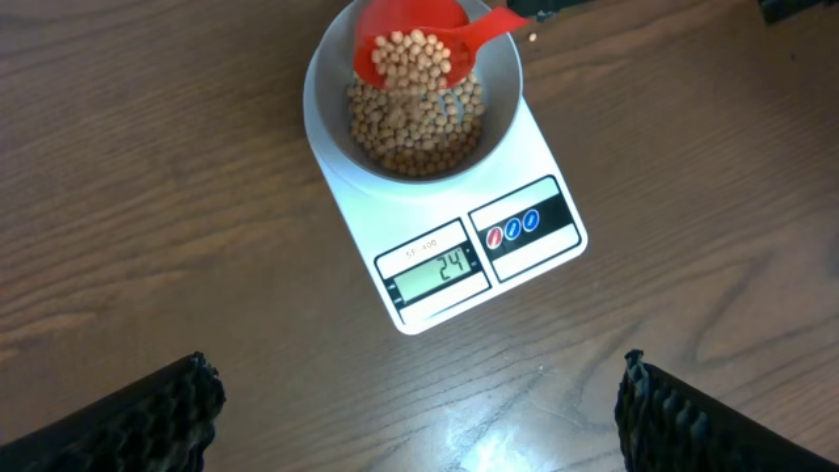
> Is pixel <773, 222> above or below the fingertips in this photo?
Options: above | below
above
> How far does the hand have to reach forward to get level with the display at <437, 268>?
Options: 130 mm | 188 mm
188 mm
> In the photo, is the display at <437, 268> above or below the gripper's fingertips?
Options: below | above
above
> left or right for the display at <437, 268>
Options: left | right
right
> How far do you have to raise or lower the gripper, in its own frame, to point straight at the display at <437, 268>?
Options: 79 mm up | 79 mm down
79 mm down
